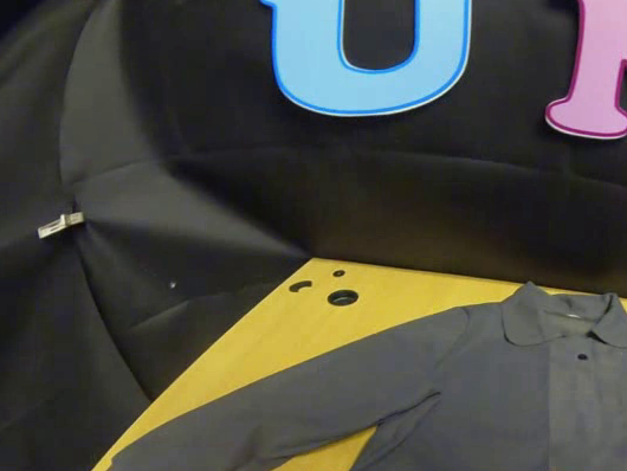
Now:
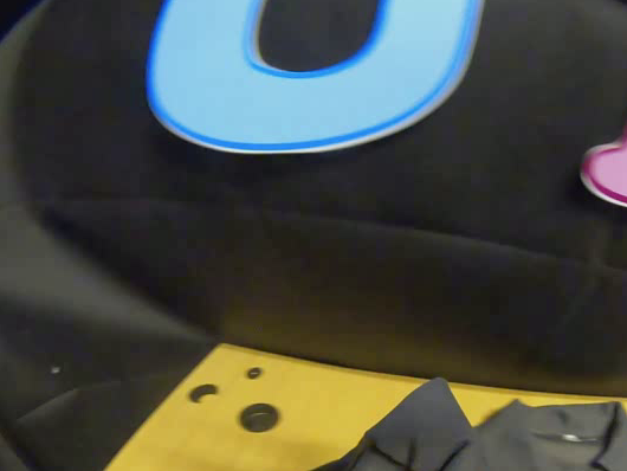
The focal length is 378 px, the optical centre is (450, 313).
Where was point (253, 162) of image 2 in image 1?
[348, 122]
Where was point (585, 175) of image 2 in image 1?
[547, 118]
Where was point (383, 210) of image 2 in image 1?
[430, 147]
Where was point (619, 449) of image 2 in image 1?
[610, 323]
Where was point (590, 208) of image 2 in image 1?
[556, 138]
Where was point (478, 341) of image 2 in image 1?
[499, 237]
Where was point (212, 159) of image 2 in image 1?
[322, 119]
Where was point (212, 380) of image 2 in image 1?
[307, 278]
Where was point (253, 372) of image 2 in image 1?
[338, 272]
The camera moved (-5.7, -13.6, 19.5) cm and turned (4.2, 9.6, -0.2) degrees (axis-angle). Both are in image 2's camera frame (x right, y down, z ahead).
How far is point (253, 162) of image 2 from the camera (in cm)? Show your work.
Match in image 1: (348, 122)
Lens distortion: too large to triangulate
Depth by eye ≈ 28.6 cm
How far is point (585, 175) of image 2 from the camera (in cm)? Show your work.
Match in image 1: (547, 118)
Lens distortion: too large to triangulate
Depth by eye ≈ 28.6 cm
